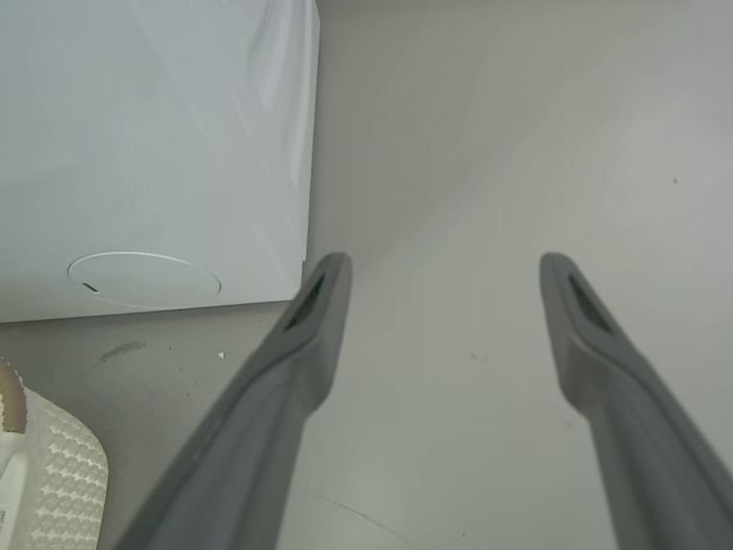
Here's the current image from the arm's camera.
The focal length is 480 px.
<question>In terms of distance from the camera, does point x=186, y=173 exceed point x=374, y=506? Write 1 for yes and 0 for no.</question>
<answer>0</answer>
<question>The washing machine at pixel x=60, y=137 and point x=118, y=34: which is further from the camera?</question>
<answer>The washing machine at pixel x=60, y=137, by depth.</answer>
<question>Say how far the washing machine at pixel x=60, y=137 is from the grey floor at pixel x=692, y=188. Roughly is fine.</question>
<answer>Around 61cm.</answer>
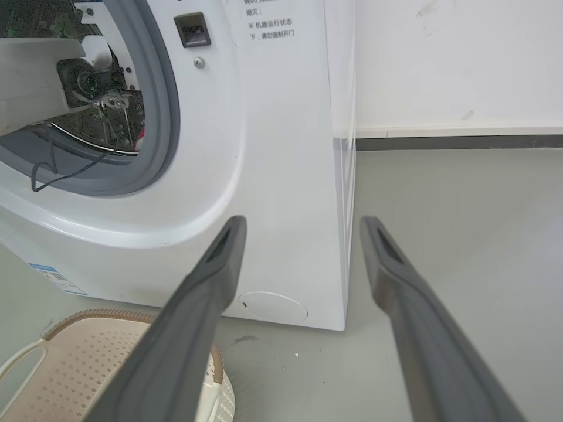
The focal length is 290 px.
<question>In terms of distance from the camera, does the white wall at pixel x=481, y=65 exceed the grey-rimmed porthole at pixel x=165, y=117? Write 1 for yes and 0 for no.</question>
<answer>1</answer>
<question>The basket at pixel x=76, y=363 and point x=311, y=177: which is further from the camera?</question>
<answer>The basket at pixel x=76, y=363, by depth.</answer>
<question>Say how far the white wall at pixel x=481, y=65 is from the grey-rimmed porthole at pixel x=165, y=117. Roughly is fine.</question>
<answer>Around 76cm.</answer>
